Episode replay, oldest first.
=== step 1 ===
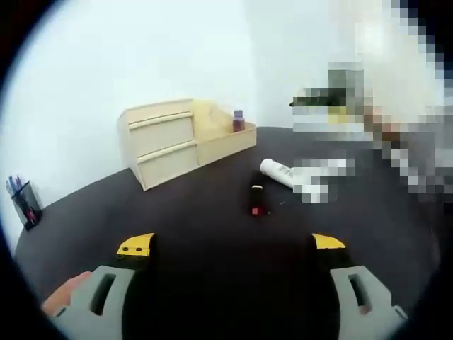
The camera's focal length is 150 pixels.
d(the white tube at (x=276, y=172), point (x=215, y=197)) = 0.10 m.
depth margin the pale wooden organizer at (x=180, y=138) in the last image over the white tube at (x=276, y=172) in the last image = 0.05 m.
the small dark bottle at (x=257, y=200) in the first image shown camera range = 0.19 m.
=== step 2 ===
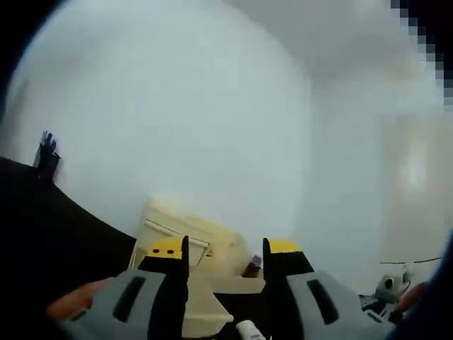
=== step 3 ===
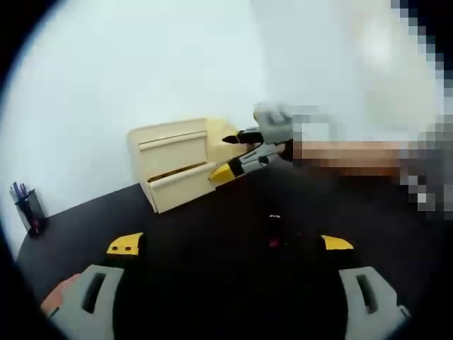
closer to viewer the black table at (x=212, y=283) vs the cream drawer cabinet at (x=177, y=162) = The black table.
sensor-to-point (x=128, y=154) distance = 0.35 m.
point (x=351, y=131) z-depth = 0.51 m.
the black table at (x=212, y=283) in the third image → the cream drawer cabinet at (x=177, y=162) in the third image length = 0.20 m.
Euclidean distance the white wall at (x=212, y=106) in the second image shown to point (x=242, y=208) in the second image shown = 0.40 m.
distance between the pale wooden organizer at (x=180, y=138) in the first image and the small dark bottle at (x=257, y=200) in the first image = 0.19 m.
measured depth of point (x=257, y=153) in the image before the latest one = 0.60 m.
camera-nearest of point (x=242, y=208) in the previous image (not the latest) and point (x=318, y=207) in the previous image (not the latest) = Point (x=242, y=208) in the previous image (not the latest).
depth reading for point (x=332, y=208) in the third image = 0.20 m.
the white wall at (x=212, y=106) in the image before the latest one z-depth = 0.52 m.
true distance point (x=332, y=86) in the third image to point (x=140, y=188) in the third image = 0.85 m.
